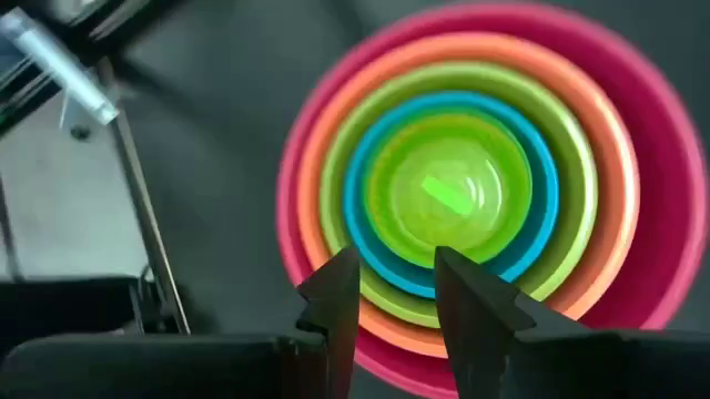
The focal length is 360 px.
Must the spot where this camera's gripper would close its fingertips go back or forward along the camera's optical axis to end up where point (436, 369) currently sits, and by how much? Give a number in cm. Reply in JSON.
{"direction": "forward", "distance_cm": 11.5}

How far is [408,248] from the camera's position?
27.6 cm

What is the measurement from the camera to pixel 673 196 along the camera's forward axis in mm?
206

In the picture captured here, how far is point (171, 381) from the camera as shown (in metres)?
0.036

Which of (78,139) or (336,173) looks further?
(78,139)

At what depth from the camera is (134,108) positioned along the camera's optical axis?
19.73 inches

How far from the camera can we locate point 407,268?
0.267 meters

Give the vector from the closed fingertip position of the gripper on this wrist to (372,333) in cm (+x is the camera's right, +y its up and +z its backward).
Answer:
(0.1, -7.0, -13.2)

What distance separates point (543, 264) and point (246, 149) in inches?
13.15

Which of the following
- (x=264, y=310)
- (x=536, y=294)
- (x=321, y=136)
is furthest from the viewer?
(x=264, y=310)

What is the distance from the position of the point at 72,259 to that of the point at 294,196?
1.266ft

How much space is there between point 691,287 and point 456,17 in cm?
27.5

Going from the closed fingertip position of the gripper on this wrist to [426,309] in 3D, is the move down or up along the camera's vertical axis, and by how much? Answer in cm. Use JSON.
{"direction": "down", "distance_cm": 5.5}

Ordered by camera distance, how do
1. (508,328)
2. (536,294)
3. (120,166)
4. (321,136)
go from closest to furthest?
(508,328), (536,294), (321,136), (120,166)

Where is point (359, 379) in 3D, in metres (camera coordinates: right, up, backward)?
(0.004, -0.167, -0.336)

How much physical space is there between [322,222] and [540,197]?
0.158 m

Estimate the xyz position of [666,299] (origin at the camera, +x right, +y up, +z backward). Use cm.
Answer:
(17.0, -5.4, -19.6)

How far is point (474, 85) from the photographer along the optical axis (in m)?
0.269

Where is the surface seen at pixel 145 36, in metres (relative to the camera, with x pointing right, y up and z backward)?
(-0.308, 0.243, -0.526)

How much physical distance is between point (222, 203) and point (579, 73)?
0.367 m

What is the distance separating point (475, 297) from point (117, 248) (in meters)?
0.506

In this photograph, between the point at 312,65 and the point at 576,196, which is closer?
the point at 576,196

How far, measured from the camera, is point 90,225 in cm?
47.8

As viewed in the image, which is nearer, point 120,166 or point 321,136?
point 321,136

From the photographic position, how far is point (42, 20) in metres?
0.470

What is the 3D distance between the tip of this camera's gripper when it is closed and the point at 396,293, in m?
0.155

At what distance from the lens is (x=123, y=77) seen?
1.711 ft
